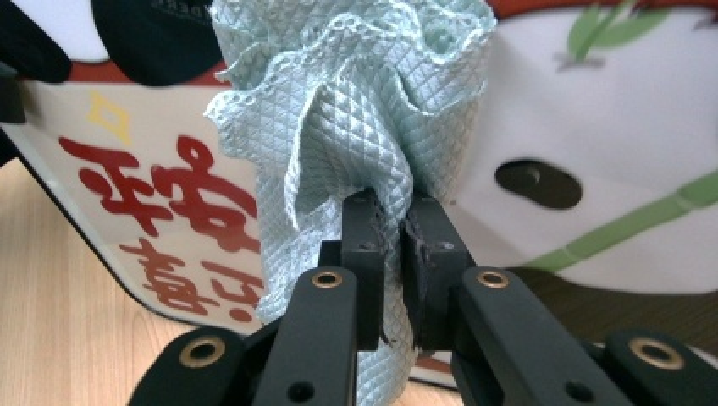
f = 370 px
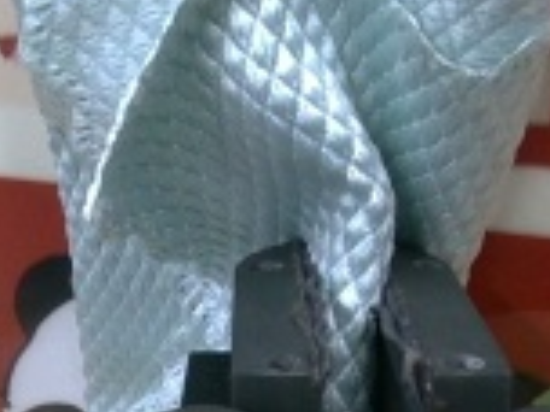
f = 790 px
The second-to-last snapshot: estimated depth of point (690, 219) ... 8 centimeters.
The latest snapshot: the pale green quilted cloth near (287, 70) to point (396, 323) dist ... 3 centimeters.
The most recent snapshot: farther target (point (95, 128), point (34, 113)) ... Point (34, 113).
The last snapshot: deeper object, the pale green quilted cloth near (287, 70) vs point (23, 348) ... Point (23, 348).
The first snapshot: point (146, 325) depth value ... 24 centimeters.
